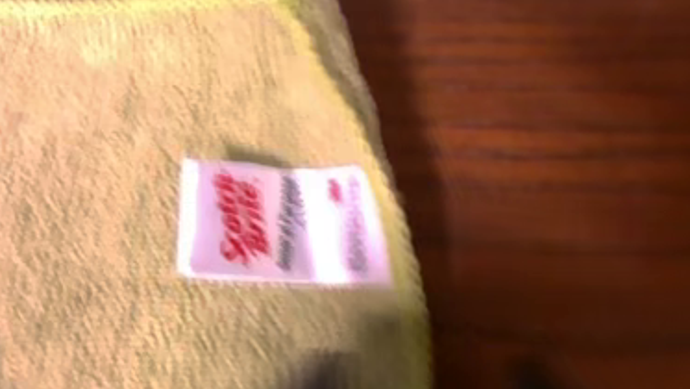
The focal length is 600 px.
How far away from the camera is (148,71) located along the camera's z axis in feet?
0.45

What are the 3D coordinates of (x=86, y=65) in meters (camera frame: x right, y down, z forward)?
(-0.057, -0.029, 0.140)

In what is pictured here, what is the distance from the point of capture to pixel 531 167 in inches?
4.50

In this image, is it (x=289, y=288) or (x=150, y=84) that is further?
(x=150, y=84)

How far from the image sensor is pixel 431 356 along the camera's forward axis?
108mm

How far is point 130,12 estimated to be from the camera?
0.466 ft

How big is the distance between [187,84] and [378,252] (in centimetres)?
5.7

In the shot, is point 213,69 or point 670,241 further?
point 213,69

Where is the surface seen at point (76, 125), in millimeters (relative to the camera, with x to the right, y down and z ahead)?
(-57, -15, 136)

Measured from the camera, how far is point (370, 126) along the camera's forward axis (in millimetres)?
123

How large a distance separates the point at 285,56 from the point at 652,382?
0.10 meters

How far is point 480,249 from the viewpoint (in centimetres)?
11.2

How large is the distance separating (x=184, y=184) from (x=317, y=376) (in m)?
0.06

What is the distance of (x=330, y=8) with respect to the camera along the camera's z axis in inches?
5.24

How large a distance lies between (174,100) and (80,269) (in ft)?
0.13

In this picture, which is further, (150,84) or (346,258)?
(150,84)

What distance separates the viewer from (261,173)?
12.3cm

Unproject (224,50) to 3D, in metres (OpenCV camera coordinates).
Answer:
(-0.026, -0.031, 0.134)

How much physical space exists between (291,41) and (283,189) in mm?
34

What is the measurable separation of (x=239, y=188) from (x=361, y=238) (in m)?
0.03

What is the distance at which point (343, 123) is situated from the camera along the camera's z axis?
124 mm
